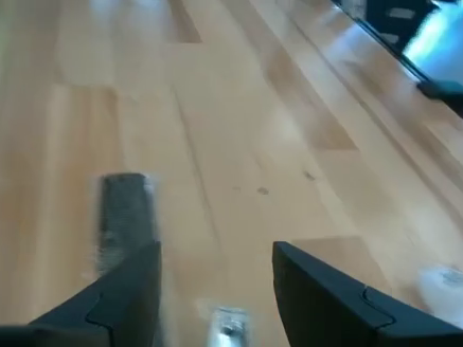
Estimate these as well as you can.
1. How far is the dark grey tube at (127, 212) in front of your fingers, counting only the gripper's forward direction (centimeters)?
7.4 cm
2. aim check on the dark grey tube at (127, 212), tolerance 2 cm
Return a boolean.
false
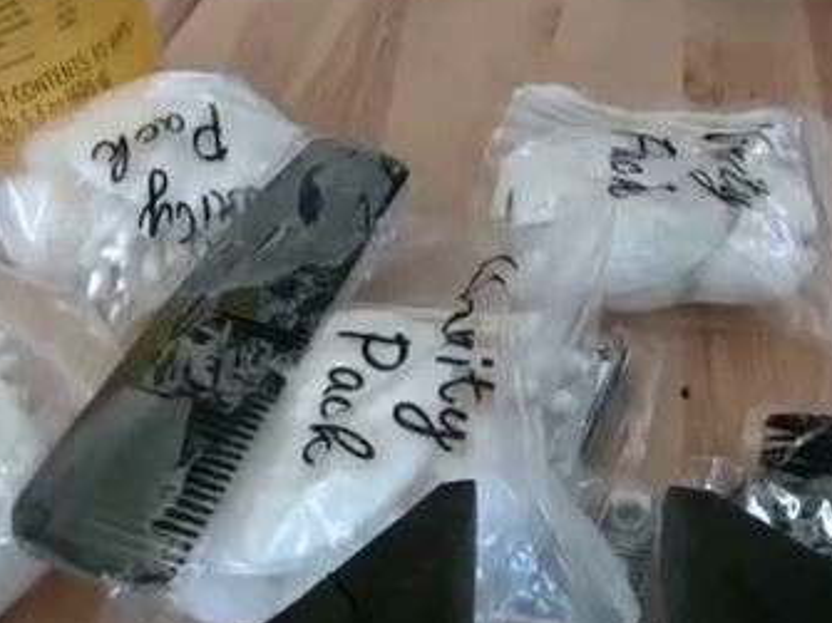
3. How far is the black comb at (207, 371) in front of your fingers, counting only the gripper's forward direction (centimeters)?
4.2 cm
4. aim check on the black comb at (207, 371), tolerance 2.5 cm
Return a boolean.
false
